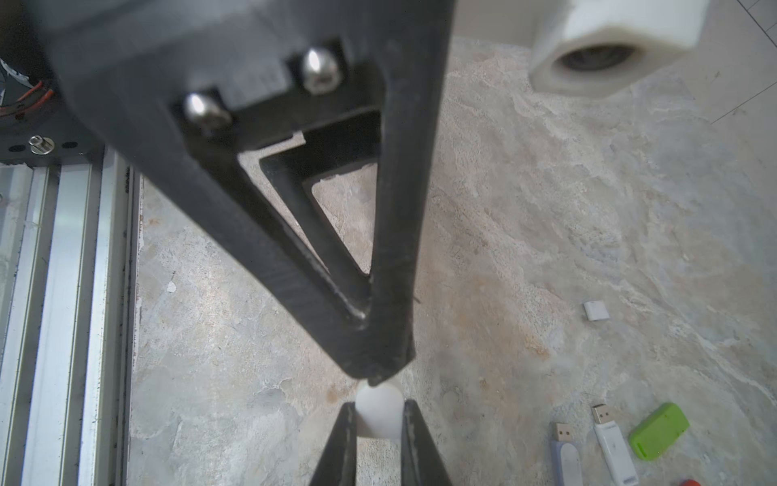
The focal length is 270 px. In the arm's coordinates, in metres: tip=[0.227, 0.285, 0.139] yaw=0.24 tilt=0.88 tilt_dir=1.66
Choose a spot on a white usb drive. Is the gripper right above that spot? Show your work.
White usb drive: at (375, 420)
Spot straight below the gripper: (379, 413)
Error right in the picture ≈ -0.002 m
Error up in the picture ≈ 0.000 m
Picture right, in the arm's axes = (cos(yaw), sin(yaw)) = (cos(0.24), sin(0.24)) = (0.971, 0.238)
Picture up, in the arm's axes = (-sin(yaw), cos(yaw)) = (-0.238, 0.971)
Move = error right × picture right + error up × picture up = -0.002 × (0.971, 0.238) + 0.000 × (-0.238, 0.971) = (-0.002, 0.000) m
New position = tip + move = (0.227, 0.285) + (-0.002, 0.000) = (0.225, 0.285) m
Length of the move = √((-0.002)² + 0.000²) = 0.002 m
Lined up (within 0.02 m)? 0.002 < 0.02, so yes
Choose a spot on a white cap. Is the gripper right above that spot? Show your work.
White cap: at (597, 310)
Spot straight below the gripper: (379, 413)
Error right in the picture ≈ 0.230 m
Error up in the picture ≈ 0.069 m
Picture right, in the arm's axes = (cos(yaw), sin(yaw)) = (cos(0.24), sin(0.24)) = (0.971, 0.238)
Picture up, in the arm's axes = (-sin(yaw), cos(yaw)) = (-0.238, 0.971)
Move = error right × picture right + error up × picture up = 0.230 × (0.971, 0.238) + 0.069 × (-0.238, 0.971) = (0.207, 0.122) m
New position = tip + move = (0.227, 0.285) + (0.207, 0.122) = (0.434, 0.407) m
Length of the move = √(0.207² + 0.122²) = 0.240 m
Lined up (within 0.02 m)? 0.240 ≥ 0.02, so no
